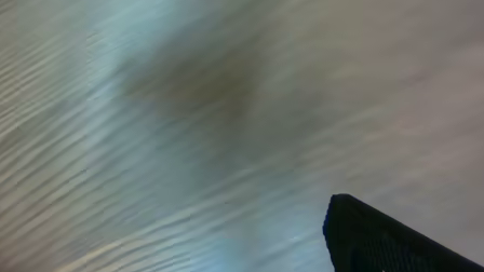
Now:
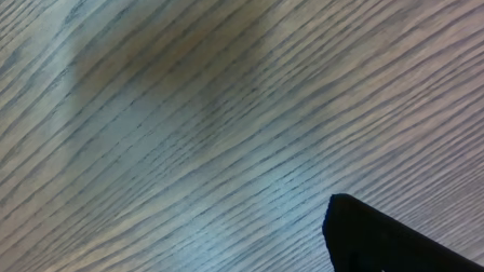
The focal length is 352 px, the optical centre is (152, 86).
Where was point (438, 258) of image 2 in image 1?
on the gripper
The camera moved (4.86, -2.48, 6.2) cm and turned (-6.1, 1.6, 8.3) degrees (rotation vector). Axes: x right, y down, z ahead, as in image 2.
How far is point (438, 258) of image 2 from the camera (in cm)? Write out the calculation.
Same point in image 1: it moves with the camera, so can't triangulate
Depth by eye ≈ 6.0 cm
